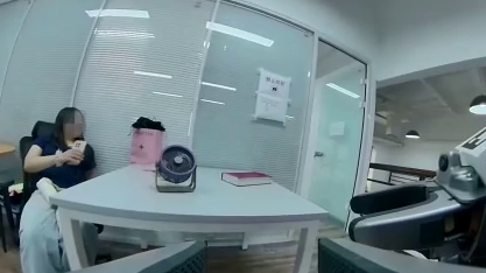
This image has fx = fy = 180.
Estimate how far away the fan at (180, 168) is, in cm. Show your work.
Actual span ~ 16.3 cm
Opposite edges: (156, 168), (196, 168)
Apparent span = 196 - 156 = 40 px
Depth = focal length * actual span / apparent span = 180 * 16.3 / 40 = 73.3 cm
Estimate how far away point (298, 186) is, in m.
1.876
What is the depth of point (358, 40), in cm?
199.0
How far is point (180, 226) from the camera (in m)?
0.515
